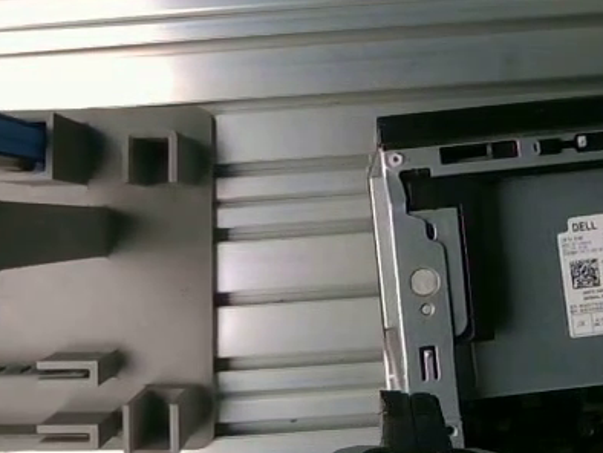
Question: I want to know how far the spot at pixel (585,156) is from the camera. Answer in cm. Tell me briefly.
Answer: The distance between the lens and the spot at pixel (585,156) is 19.9 cm.

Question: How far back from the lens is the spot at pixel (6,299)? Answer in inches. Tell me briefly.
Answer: The range from the camera to the spot at pixel (6,299) is 15.3 in.

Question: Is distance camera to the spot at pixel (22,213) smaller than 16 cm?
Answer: no

